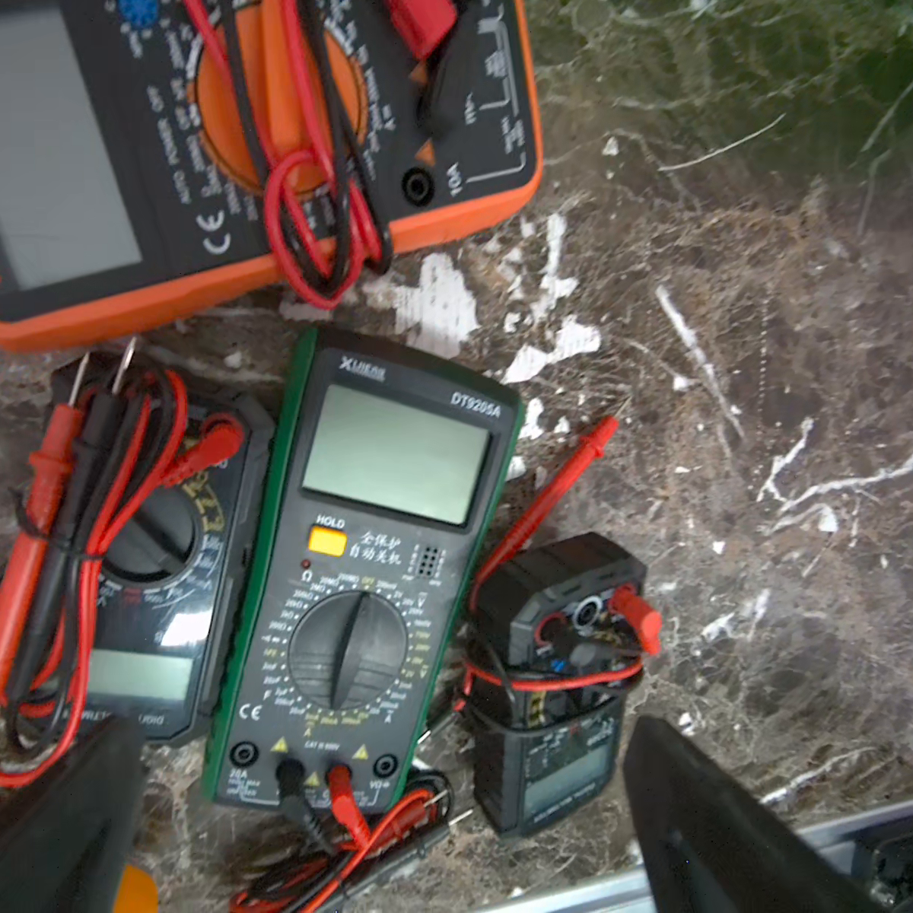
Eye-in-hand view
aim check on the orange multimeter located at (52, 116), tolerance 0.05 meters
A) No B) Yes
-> A
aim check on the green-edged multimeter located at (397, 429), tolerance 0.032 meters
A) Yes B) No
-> A
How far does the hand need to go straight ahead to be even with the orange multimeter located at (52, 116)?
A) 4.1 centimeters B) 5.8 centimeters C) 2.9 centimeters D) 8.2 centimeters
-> D
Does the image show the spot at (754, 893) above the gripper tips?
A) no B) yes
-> A
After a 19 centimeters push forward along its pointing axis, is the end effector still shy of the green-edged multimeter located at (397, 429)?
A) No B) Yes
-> A
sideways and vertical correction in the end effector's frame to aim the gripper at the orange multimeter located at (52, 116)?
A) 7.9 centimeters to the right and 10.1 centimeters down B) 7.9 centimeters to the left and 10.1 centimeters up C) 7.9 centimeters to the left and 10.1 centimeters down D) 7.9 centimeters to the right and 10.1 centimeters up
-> B
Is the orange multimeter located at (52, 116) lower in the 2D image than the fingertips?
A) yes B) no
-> B
